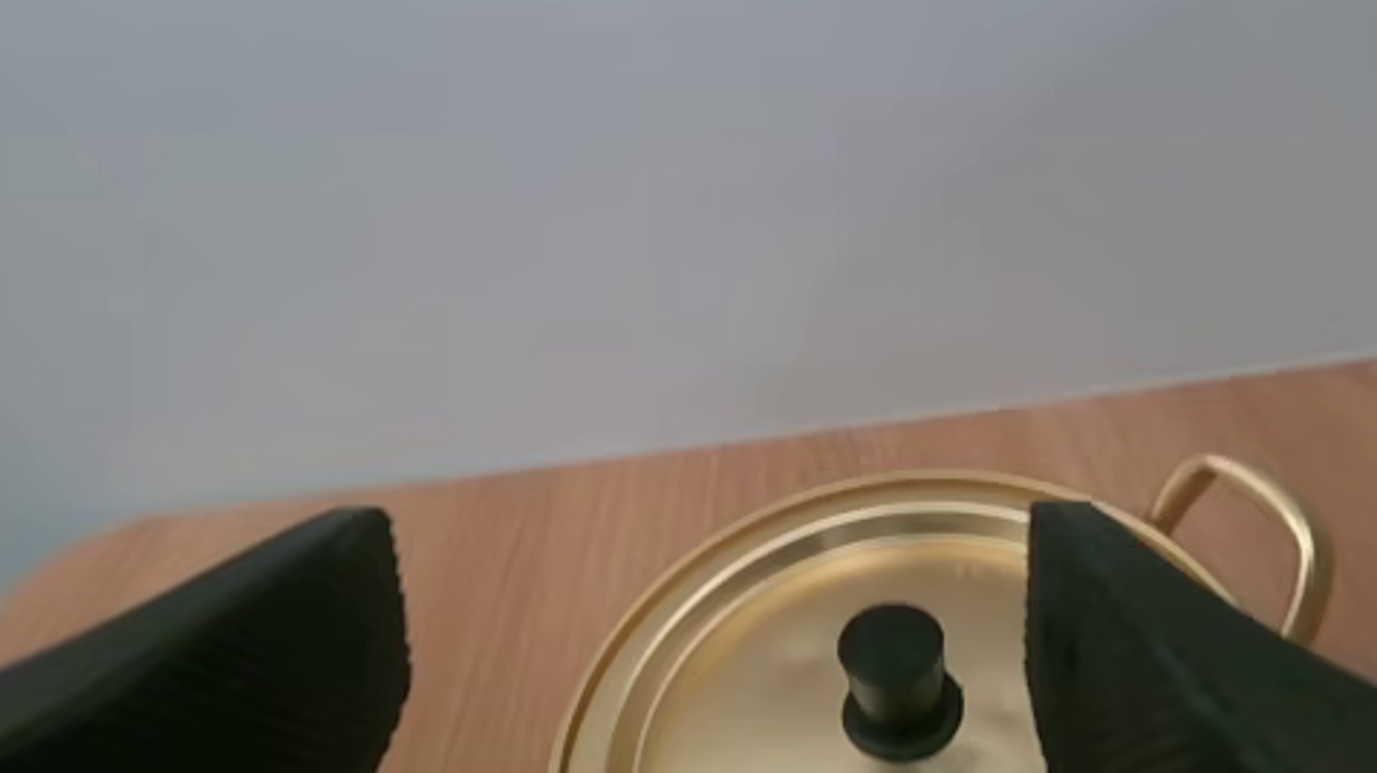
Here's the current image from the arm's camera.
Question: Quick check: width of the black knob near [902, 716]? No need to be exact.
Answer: 1 inch, roughly.

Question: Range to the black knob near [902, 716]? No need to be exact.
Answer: It's 9 inches away.

